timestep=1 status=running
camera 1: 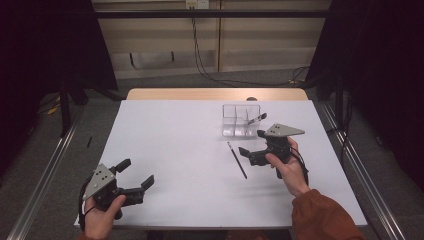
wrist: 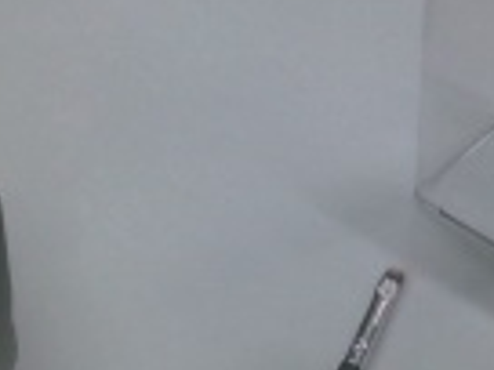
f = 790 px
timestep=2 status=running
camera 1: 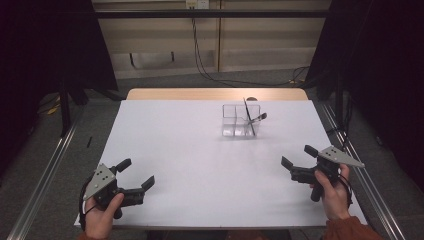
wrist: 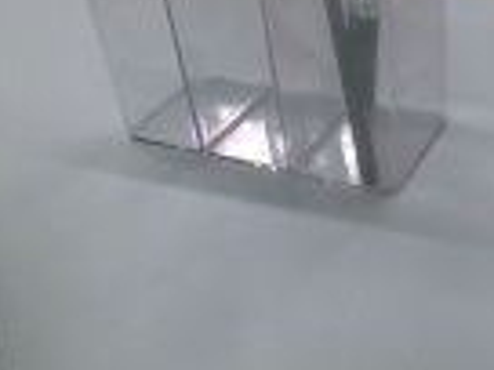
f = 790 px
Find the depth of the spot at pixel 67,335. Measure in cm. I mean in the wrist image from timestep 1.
22.2 cm.
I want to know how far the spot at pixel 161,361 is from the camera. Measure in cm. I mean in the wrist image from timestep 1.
21.3 cm.
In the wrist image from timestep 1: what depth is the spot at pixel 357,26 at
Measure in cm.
32.0 cm.
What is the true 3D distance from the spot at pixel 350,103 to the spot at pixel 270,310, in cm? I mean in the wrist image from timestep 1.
9.5 cm.
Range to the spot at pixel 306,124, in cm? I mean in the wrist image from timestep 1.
27.8 cm.
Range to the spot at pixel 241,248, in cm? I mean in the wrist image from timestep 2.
27.3 cm.
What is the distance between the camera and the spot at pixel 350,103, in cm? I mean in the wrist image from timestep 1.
28.5 cm.
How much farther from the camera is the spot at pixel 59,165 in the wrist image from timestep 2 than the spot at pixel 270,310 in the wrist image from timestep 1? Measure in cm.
11.4 cm.
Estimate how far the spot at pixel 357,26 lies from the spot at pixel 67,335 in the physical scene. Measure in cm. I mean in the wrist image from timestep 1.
17.3 cm.
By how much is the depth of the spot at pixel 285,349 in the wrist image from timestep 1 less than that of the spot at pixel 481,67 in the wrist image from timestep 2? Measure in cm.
13.2 cm.
